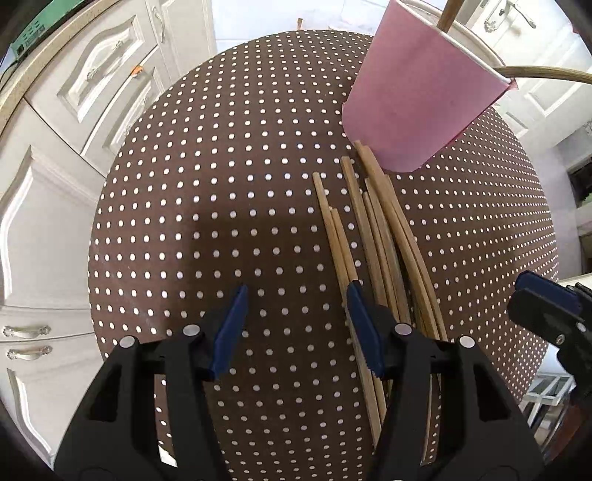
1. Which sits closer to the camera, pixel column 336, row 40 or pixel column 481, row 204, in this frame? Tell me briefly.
Pixel column 481, row 204 is the nearer one.
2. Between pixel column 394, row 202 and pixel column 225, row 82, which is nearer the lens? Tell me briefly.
Pixel column 394, row 202, by the look of it.
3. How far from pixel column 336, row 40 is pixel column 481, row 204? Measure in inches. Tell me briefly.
My estimate is 9.5 inches.
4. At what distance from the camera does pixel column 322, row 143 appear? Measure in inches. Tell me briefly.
About 6.0 inches.
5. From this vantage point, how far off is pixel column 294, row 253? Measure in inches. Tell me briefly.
It's roughly 5.1 inches from the lens.
